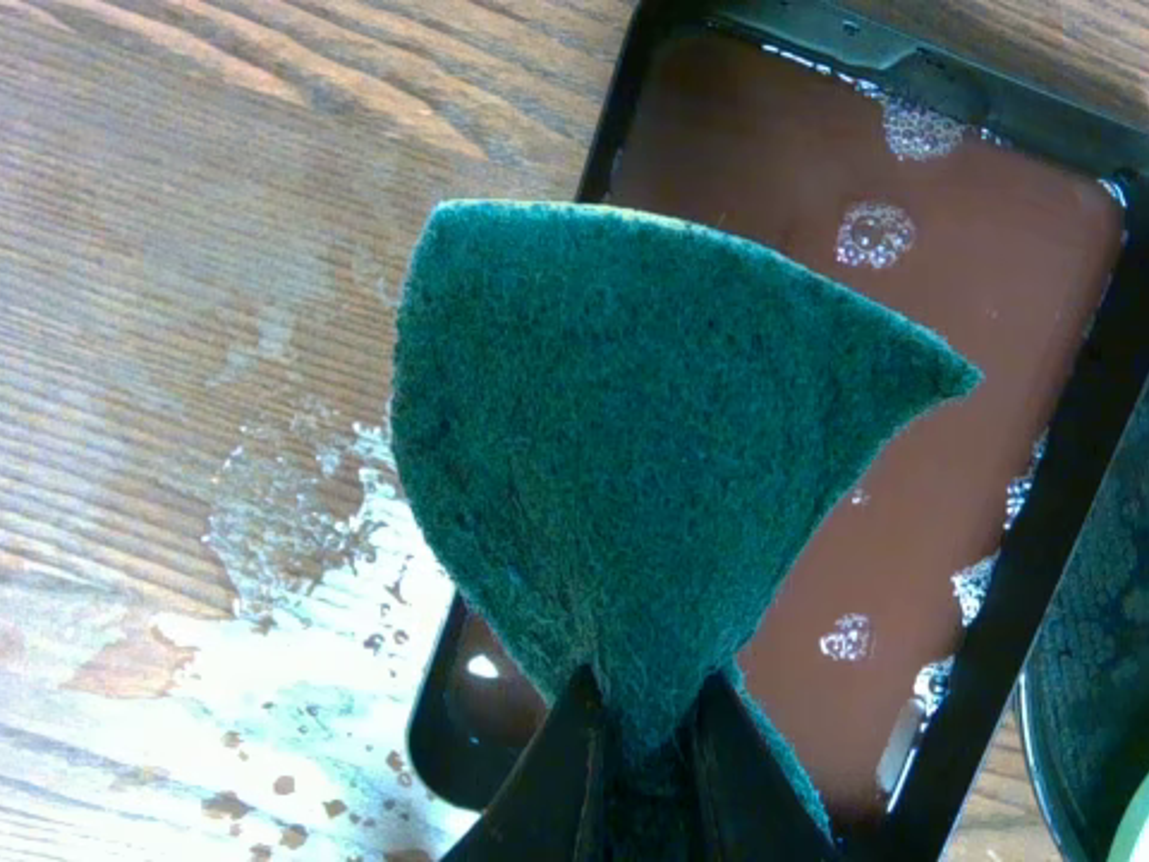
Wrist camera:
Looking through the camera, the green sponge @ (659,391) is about 9 cm away.
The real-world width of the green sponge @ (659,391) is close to 6 cm.
